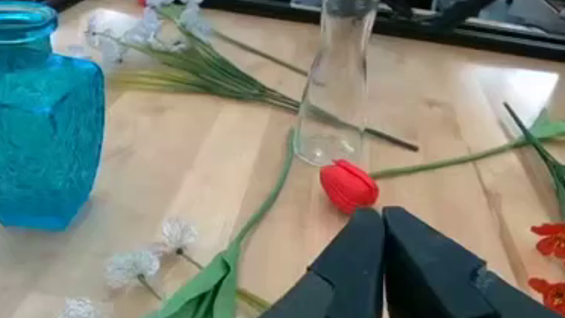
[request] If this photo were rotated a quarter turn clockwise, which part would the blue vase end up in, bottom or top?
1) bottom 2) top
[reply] 2
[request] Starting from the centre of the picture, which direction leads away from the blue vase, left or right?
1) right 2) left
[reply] 1
